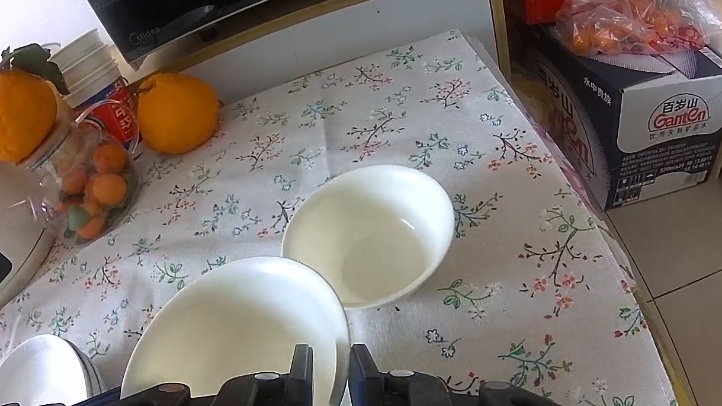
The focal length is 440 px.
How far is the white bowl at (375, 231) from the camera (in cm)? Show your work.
Real size ~ 9.9 cm
Opposite edges: (321, 187), (429, 275)
Apparent size = sqrt((429 - 321)**2 + (275 - 187)**2) = 139 px
Depth = focal length * real size / apparent size = 440 * 9.9 / 139 = 31.3 cm
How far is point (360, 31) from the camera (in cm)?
49.6
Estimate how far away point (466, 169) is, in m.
0.34
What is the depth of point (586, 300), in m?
0.24
